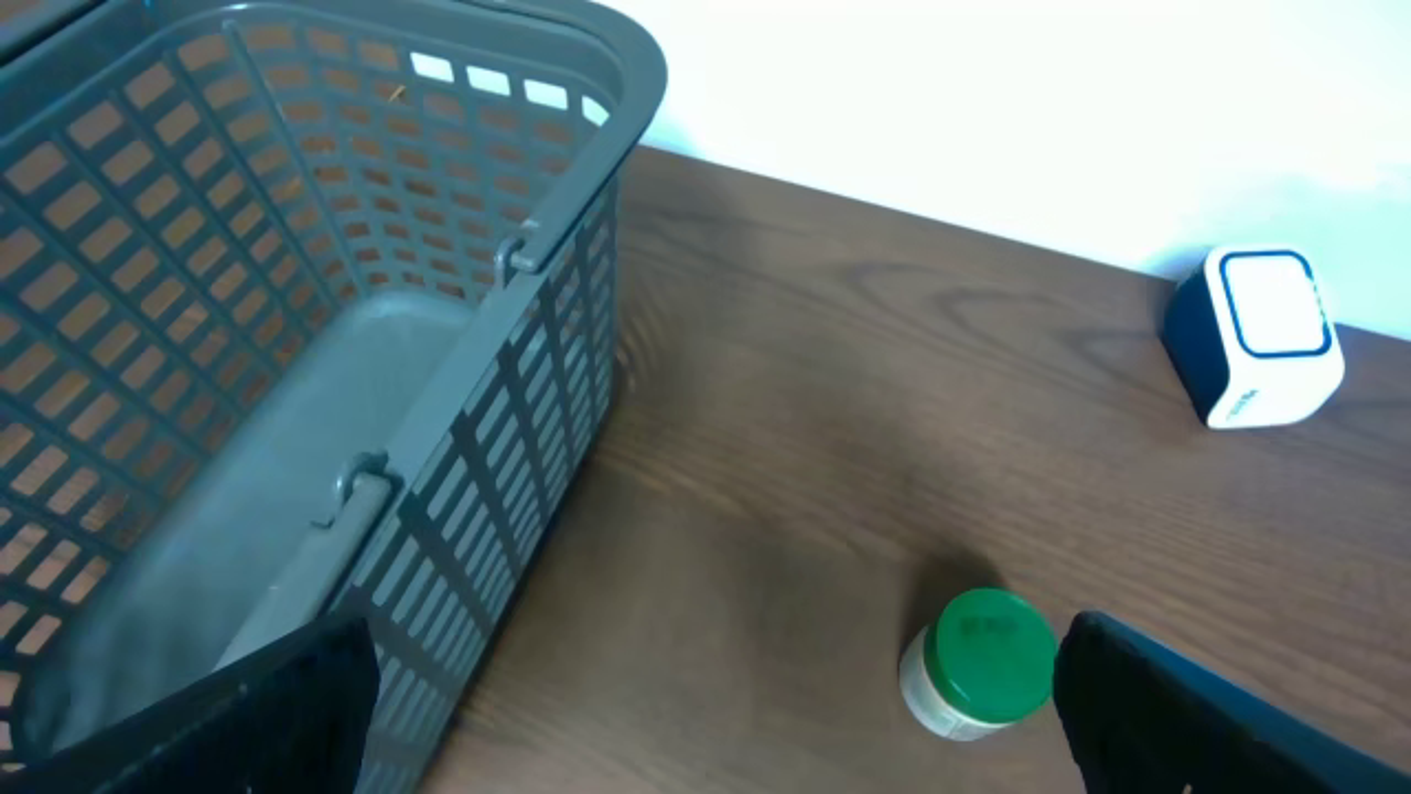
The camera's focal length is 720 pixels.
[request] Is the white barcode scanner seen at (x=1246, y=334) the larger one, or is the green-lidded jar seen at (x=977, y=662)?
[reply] The white barcode scanner.
